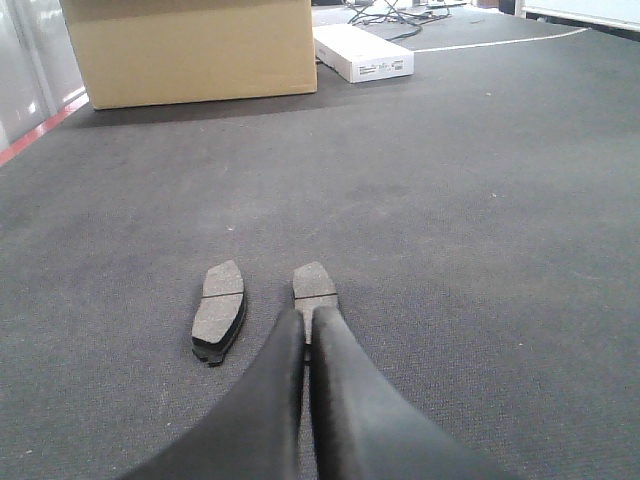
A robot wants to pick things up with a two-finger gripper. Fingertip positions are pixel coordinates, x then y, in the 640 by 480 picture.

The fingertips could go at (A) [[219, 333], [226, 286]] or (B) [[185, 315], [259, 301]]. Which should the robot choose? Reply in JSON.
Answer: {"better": "B", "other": "too_narrow"}

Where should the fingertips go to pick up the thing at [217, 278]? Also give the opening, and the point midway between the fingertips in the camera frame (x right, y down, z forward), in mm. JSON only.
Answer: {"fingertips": [[189, 311], [260, 304]], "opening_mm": 56, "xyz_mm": [-66, 72, 393]}

